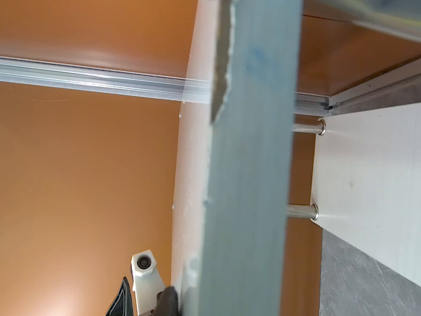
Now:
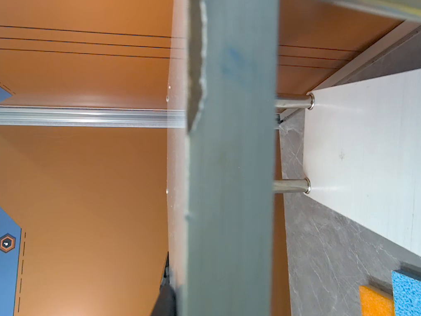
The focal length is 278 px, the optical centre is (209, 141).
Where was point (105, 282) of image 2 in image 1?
[91, 286]
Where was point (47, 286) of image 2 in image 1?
[20, 284]
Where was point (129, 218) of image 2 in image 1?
[126, 212]
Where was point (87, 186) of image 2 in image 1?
[75, 167]
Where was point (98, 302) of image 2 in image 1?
[81, 309]
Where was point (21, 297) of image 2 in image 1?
out of view
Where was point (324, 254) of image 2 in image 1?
[387, 308]
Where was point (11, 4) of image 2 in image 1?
out of view
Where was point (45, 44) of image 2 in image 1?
out of view
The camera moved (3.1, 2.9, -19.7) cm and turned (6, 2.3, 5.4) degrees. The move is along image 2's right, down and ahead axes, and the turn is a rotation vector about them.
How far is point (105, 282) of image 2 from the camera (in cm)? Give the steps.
Match in image 1: (91, 286)
Lens distortion: small, but non-square pixels can throw off triangulation
Estimated depth: about 79.0 cm
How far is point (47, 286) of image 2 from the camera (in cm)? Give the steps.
Match in image 1: (20, 284)
Lens distortion: small, but non-square pixels can throw off triangulation
Estimated depth: about 76.6 cm
